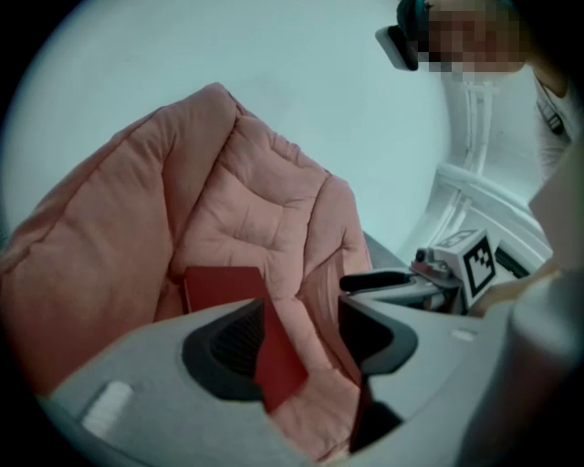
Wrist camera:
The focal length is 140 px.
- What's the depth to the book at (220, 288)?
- About 8.7 inches.
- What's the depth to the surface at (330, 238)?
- About 17.3 inches.
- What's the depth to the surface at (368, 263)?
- About 15.5 inches.
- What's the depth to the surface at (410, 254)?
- About 61.9 inches.
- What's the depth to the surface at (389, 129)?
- About 26.3 inches.
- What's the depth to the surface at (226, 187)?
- About 12.3 inches.
